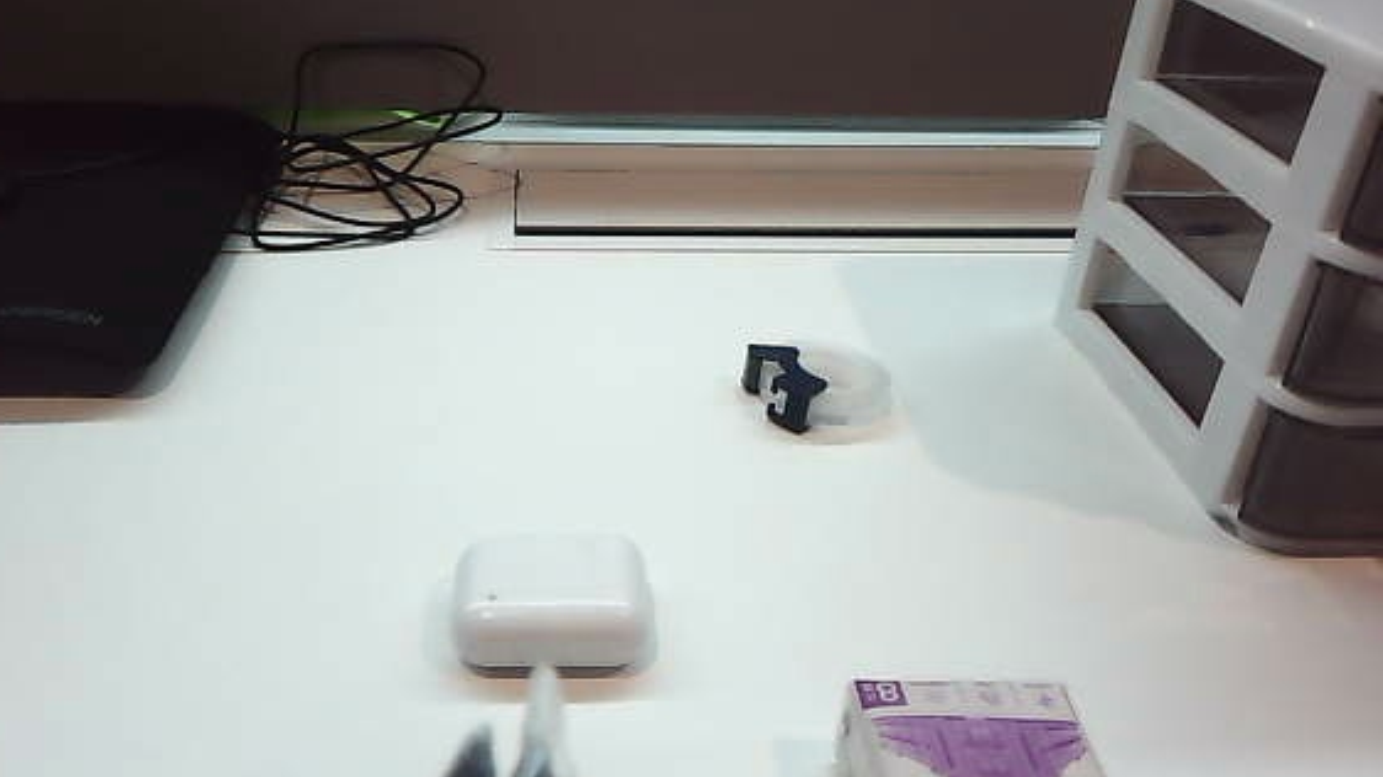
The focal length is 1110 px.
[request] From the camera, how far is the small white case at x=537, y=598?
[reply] 30.8 centimetres
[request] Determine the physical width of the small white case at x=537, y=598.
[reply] 3.7 centimetres
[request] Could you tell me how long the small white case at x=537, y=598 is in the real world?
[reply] 5.5 centimetres
